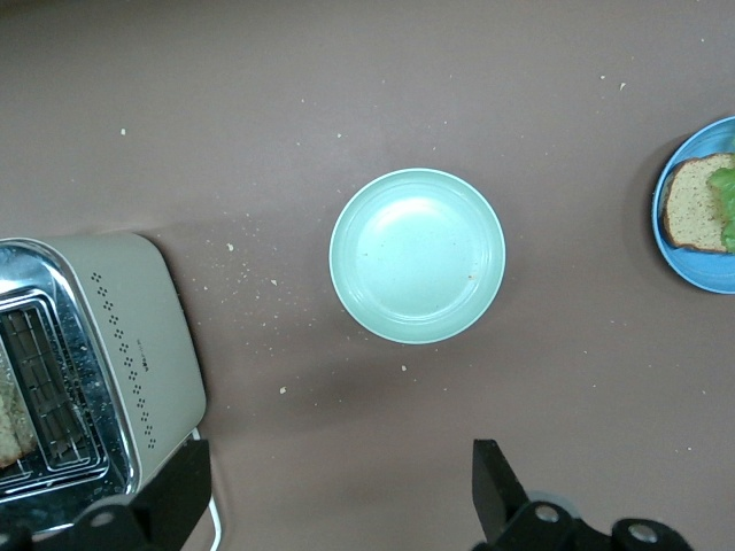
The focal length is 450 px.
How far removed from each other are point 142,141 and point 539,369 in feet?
1.777

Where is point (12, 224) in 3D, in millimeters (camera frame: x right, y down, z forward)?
(-424, -66, 520)

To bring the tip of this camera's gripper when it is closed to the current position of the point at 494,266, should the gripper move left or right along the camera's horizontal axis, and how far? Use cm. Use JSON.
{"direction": "right", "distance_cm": 15.2}

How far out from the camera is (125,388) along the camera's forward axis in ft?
1.248

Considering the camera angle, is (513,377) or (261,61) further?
(513,377)

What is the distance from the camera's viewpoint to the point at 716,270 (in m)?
0.521

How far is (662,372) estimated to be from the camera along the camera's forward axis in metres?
0.547

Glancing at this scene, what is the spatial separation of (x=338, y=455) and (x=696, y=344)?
464mm

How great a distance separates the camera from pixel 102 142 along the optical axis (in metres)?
0.508

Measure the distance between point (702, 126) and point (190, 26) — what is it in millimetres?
592

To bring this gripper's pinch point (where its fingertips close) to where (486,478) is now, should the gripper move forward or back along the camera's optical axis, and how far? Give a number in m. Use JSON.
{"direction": "back", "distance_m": 0.034}

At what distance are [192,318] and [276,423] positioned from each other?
16.5cm

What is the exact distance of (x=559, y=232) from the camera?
1.718 ft

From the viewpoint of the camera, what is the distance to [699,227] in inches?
19.80

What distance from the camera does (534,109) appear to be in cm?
50.4

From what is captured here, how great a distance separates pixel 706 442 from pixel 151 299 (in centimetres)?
68.6

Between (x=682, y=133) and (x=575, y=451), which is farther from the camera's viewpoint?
(x=575, y=451)

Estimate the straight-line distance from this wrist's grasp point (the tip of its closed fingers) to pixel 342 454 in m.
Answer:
0.427

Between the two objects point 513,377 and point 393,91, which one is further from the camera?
point 513,377

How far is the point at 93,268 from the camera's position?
1.255 feet

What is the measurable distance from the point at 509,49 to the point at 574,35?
7.5 cm

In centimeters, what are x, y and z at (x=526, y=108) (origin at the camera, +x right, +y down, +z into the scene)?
(17.7, -19.6, 50.4)

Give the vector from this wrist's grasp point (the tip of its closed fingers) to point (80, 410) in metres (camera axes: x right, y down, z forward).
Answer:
(-0.228, 0.045, 0.198)

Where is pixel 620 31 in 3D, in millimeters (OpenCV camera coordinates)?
(279, -278, 493)

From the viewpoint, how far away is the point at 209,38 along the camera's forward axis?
492mm
